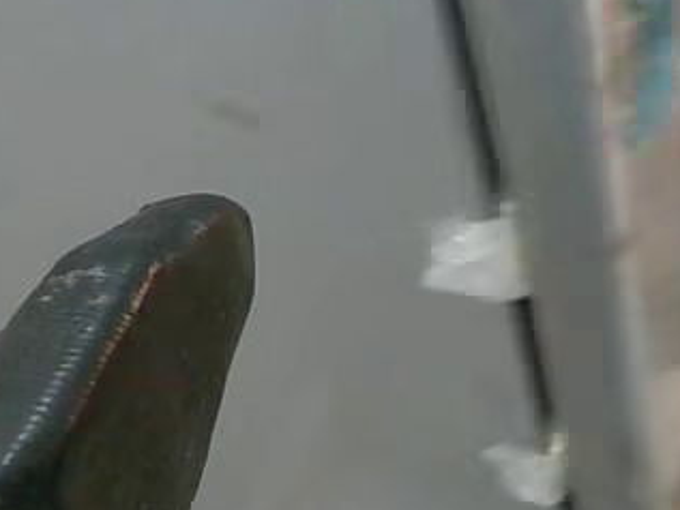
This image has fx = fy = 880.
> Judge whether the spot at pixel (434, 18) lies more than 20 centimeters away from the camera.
yes
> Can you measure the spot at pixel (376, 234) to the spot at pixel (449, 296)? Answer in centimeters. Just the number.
3.8
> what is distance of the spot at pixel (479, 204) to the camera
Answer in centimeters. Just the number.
30.6
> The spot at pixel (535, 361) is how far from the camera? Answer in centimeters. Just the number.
35.7
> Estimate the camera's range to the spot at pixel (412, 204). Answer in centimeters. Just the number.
31.8
